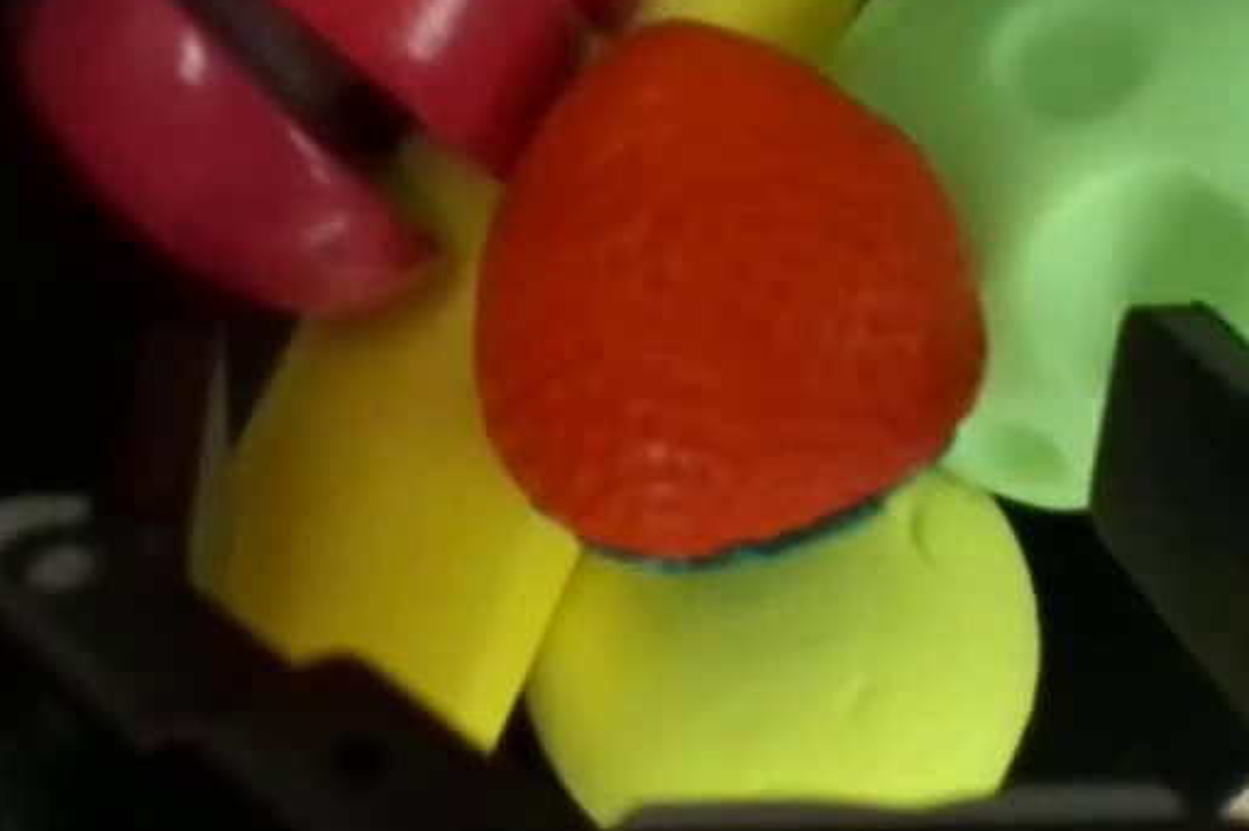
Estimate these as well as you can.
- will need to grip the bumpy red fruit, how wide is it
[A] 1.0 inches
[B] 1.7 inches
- B
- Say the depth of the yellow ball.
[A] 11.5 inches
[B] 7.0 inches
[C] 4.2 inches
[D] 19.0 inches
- B
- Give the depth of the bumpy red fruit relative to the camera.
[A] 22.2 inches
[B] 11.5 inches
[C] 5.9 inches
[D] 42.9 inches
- C
